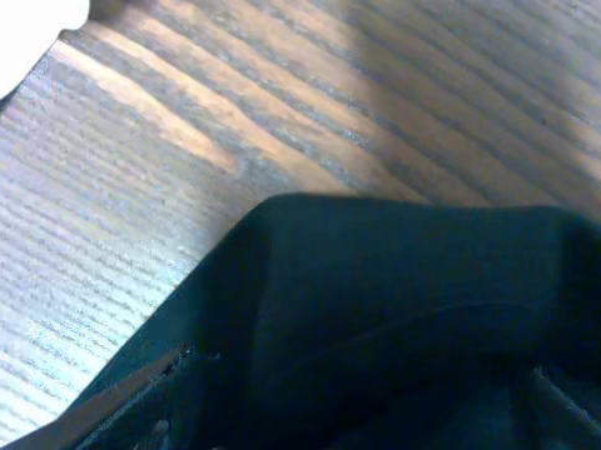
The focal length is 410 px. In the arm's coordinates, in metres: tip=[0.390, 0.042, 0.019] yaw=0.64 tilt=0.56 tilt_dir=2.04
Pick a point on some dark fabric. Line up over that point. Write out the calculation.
Dark fabric: pixel (371, 308)
Going straight down, the gripper lands at: (340, 353)
Gap right in the image ≈ 0.009 m
Gap up in the image ≈ 0.012 m
Image right, in the arm's axes = (cos(yaw), sin(yaw)) = (cos(0.64), sin(0.64)) = (0.802, 0.597)
Image up, in the arm's axes = (-sin(yaw), cos(yaw)) = (-0.597, 0.802)
Move = gap right × image right + gap up × image up = 0.009 × (0.802, 0.597) + 0.012 × (-0.597, 0.802) = (0.000, 0.015) m
New position = tip + move = (0.390, 0.042) + (0.000, 0.015) = (0.390, 0.057) m
Length of the move = √(0.000² + 0.015²) = 0.015 m
Lined up before the move (within 0.02 m)? 0.015 < 0.02, so yes
